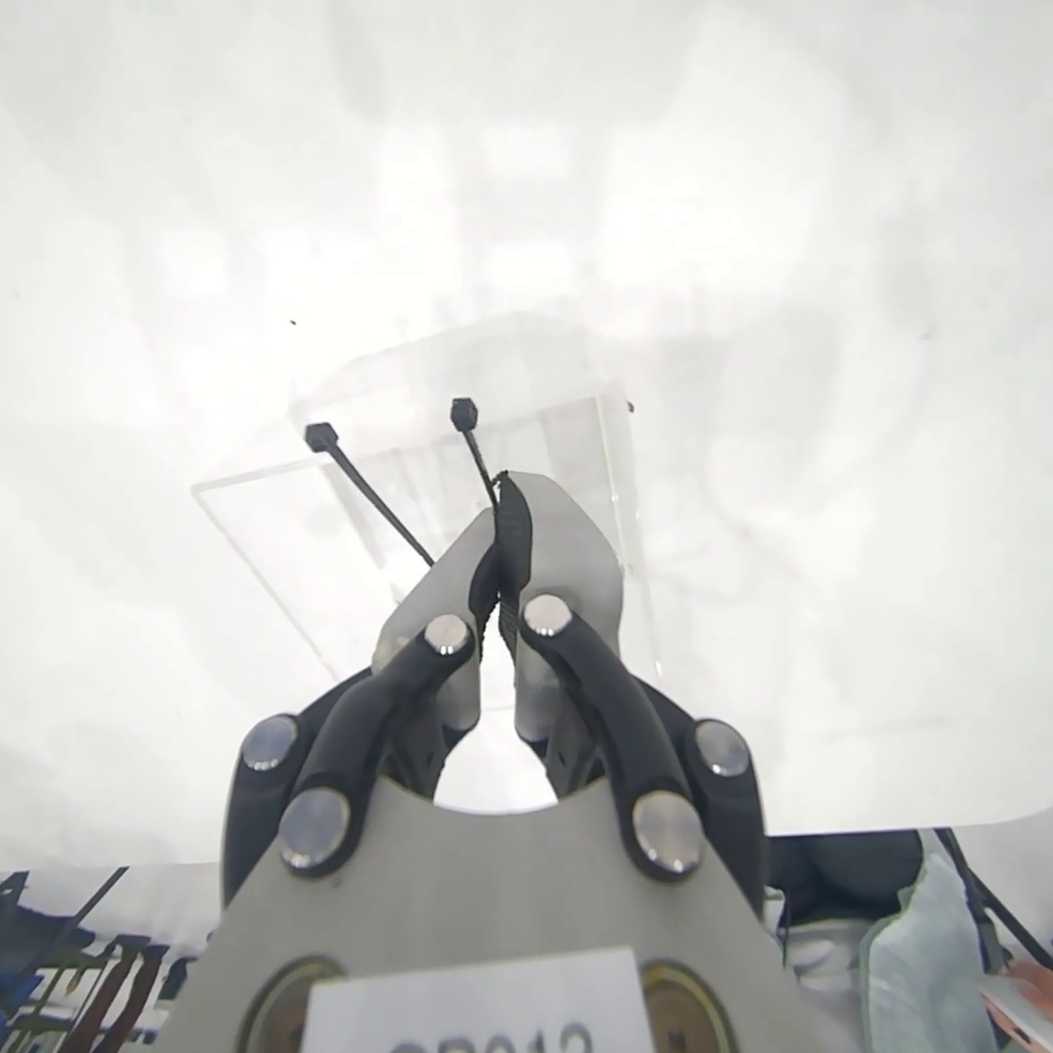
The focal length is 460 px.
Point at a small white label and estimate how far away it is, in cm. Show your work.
Location: (569, 1014)
Edges: (308, 1012), (645, 1012)
Apparent size = 645 - 308 = 337 px
Physical size ≈ 3.2 cm
Distance = focal length × physical size / apparent size = 460 × 3.2 / 337 = 4.4 cm
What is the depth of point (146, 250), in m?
0.107
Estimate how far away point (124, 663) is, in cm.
20.4
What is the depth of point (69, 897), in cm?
193.4
